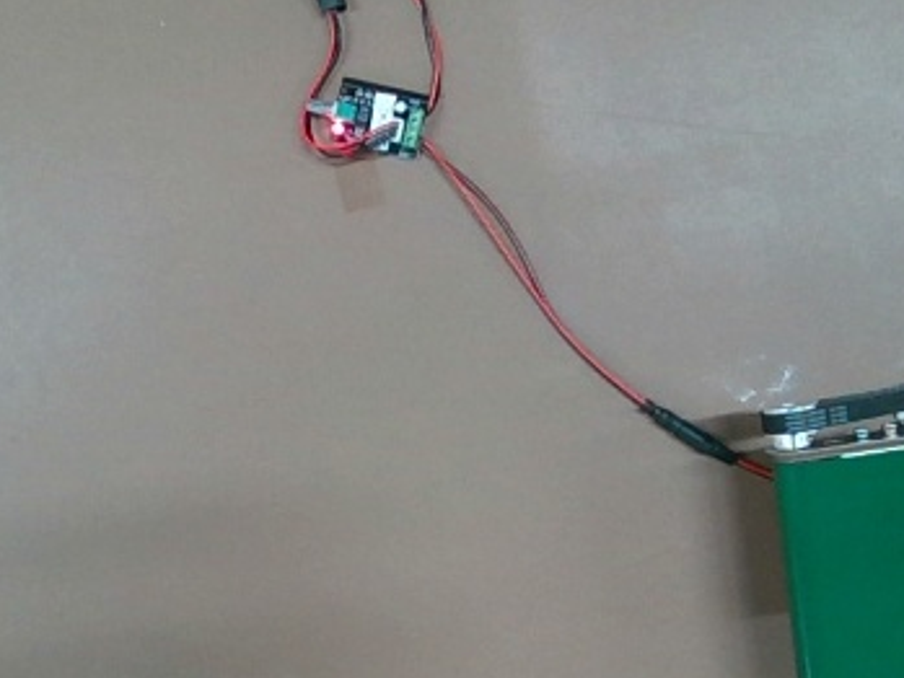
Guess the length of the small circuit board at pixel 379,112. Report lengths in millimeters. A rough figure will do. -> ~49 mm
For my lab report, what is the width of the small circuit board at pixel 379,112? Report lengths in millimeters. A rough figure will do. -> ~35 mm
